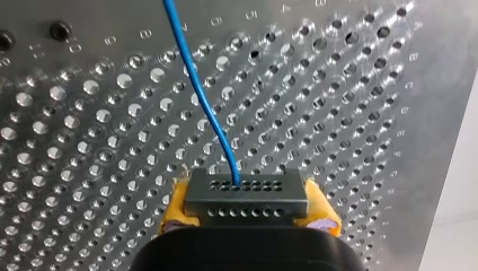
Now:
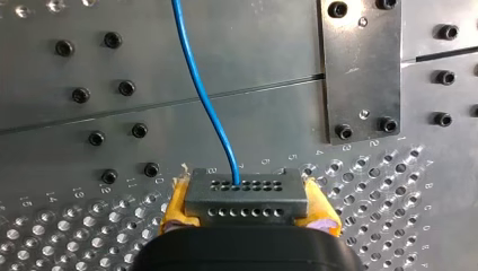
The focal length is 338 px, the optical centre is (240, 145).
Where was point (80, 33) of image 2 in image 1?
out of view
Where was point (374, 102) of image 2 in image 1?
out of view
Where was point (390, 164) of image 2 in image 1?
[371, 26]
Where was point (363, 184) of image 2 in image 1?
[337, 55]
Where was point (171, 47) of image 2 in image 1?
out of view
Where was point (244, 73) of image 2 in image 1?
out of view
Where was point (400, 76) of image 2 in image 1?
out of view
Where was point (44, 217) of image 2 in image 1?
out of view
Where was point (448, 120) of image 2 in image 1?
out of view
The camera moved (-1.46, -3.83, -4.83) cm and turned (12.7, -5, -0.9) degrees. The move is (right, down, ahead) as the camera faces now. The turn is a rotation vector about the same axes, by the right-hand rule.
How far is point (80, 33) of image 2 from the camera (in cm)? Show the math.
In image 1: out of view, so can't triangulate
Estimated depth ≈ 21.1 cm
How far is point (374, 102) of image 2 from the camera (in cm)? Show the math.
In image 1: out of view, so can't triangulate
Estimated depth ≈ 23.3 cm
